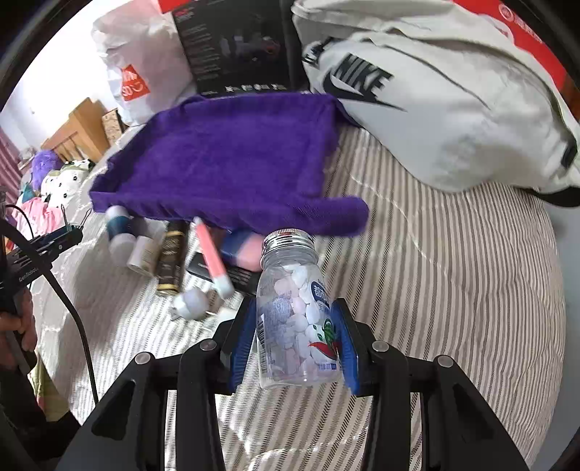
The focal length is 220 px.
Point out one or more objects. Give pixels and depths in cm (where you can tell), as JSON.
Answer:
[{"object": "pink tube", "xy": [211, 255], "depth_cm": 16.5}, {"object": "purple towel", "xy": [232, 159], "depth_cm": 24.6}, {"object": "upright clear candy bottle", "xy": [295, 319]}, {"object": "pink-and-blue case", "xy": [241, 250], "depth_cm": 16.7}]

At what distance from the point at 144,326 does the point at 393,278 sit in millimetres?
223

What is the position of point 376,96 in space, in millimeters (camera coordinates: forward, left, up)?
(185, -86, 157)

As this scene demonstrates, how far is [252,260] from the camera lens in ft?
0.54

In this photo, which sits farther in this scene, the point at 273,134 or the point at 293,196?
the point at 273,134

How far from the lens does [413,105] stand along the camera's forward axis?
0.502 feet

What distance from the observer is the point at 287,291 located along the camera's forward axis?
0.349 feet

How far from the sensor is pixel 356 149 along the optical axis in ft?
0.79

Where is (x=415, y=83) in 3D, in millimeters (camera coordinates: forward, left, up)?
(139, -109, 147)

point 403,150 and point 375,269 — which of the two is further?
point 403,150

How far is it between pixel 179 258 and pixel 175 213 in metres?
0.04

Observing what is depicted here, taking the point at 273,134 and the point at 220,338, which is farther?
the point at 273,134

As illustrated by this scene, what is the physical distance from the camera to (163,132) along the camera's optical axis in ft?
1.01

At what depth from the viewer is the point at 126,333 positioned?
16.0 centimetres

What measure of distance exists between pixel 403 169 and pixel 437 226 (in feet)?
0.26

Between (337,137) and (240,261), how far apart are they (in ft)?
0.62

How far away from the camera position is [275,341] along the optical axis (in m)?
0.10

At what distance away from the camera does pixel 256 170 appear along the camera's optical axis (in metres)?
0.23
